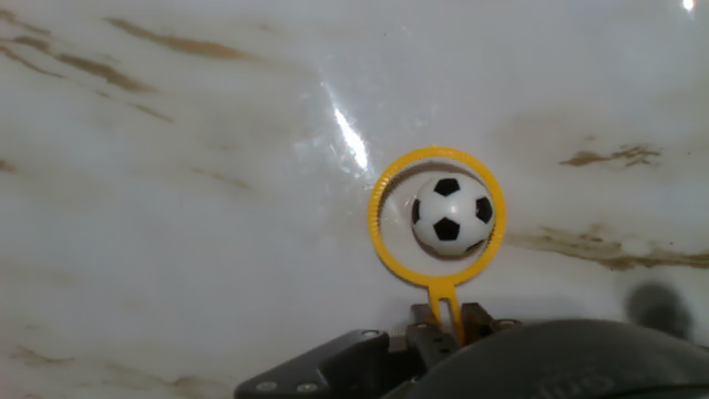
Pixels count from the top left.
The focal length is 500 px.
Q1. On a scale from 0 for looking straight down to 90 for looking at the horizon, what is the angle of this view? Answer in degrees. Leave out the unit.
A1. 4

